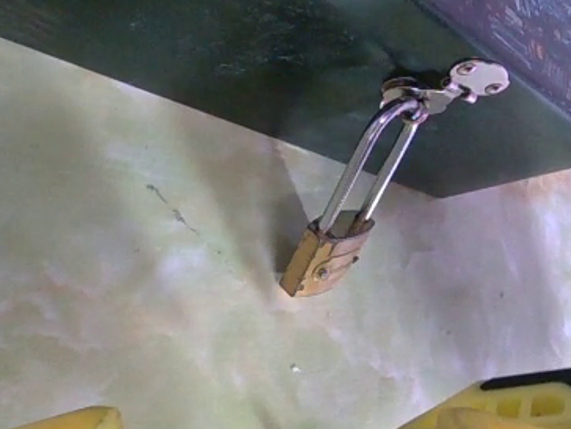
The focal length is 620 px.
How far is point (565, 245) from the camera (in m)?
0.410
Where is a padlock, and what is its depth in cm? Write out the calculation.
Position in the image: (331, 239)
Opposite edges: (304, 296), (409, 96)
Size in the image = √((409 - 304)² + (296 - 96)²) = 226 px
Physical size ≈ 7.5 cm
Depth = focal length × physical size / size in the image = 620 × 7.5 / 226 = 20.6 cm
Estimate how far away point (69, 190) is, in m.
0.161
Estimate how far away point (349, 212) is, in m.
0.209
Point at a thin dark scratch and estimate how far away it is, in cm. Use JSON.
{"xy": [179, 216], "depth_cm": 18.5}
